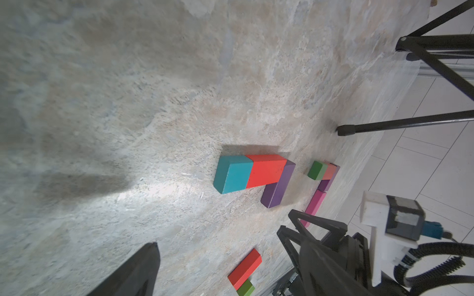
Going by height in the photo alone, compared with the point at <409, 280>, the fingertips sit higher.
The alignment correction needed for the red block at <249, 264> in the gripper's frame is 0.030m right and 0.173m down.
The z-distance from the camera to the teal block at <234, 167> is 0.141m.
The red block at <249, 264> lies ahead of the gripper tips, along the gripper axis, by 0.098m.
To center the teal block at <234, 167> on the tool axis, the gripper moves 0.003m right and 0.016m up.
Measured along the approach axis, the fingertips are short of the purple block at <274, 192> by 0.103m.
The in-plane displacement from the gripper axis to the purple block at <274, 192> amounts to 0.055m right and 0.045m down.
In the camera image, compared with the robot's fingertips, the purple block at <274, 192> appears higher.
